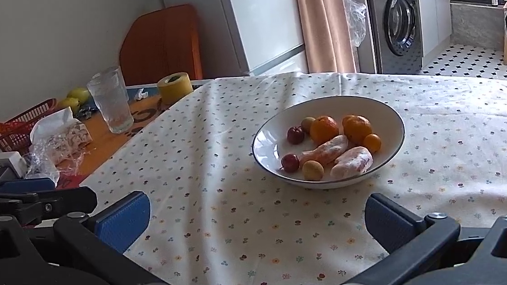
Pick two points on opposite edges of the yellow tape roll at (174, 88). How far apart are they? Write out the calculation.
Real size ≈ 7.8 cm
Edges: (160, 93), (190, 82)
Size in the image = √((190 − 160)² + (93 − 82)²) = 32 px
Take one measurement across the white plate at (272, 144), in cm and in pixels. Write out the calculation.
Real size ≈ 20.2 cm
Edges: (253, 153), (404, 132)
Size in the image = √((404 − 253)² + (153 − 132)²) = 152 px
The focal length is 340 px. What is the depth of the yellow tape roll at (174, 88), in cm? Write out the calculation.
Depth = focal length × real size ÷ size in the image = 340 × 7.8 ÷ 32 = 82.9 cm
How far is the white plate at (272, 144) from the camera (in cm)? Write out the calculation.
Depth = focal length × real size ÷ size in the image = 340 × 20.2 ÷ 152 = 45.2 cm
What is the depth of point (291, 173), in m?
0.438
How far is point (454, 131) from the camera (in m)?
0.426
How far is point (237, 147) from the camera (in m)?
0.542
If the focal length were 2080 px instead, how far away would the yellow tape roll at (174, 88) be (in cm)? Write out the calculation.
Depth = focal length × real size ÷ size in the image = 2080 × 7.8 ÷ 32 = 507.0 cm
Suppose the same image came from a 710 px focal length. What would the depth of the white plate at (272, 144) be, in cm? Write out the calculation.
Depth = focal length × real size ÷ size in the image = 710 × 20.2 ÷ 152 = 94.4 cm
